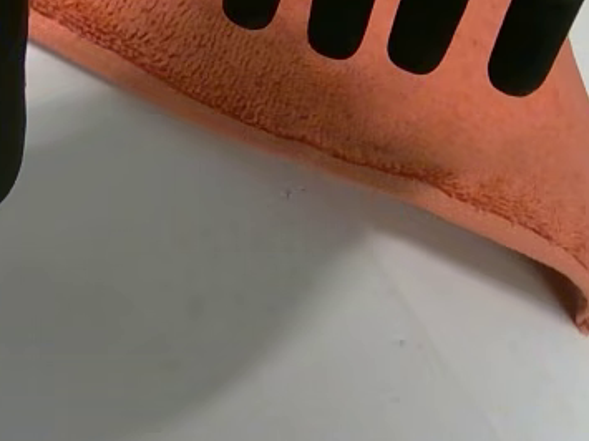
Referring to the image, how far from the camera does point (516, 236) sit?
19.4cm

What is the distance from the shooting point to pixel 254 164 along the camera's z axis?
6.78 inches

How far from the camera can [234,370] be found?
0.144 metres

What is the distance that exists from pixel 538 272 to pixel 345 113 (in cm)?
8.3

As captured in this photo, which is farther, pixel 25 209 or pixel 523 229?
pixel 523 229

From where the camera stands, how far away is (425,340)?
6.89 inches

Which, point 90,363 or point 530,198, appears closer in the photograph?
point 90,363

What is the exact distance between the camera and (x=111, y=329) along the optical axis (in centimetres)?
13.5

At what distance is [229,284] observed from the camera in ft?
0.507

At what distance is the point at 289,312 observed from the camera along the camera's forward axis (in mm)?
158

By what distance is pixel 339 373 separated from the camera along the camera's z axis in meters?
0.157

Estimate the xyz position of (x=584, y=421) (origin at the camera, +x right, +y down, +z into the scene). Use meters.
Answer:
(0.083, 0.058, 0.193)

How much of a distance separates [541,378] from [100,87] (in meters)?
0.146

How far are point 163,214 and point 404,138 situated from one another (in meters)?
0.076

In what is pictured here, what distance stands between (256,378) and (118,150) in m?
0.063

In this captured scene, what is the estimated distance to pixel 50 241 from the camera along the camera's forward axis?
0.452 ft

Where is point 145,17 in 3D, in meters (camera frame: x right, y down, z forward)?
(-0.040, -0.055, 0.173)

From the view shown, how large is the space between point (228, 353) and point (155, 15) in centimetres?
9.3

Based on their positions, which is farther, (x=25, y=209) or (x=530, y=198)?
(x=530, y=198)

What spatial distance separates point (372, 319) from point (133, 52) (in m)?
0.093

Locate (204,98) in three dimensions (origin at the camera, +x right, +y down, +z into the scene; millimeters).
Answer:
(-24, -33, 172)
